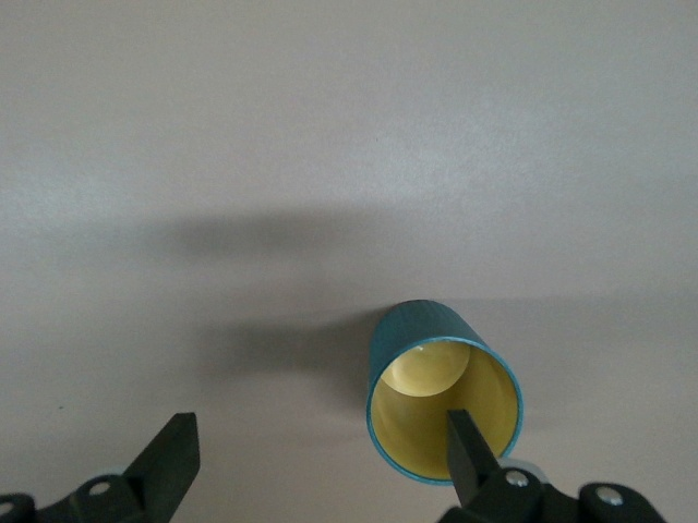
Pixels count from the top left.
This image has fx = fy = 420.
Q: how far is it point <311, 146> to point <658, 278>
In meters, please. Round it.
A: roughly 0.26m
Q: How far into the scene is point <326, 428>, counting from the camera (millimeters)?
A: roughly 324mm
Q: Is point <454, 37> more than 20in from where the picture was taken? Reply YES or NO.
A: NO
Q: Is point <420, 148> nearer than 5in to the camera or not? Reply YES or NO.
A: NO
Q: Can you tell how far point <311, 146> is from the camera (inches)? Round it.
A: roughly 11in
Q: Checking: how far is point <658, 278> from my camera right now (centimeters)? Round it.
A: roughly 30cm
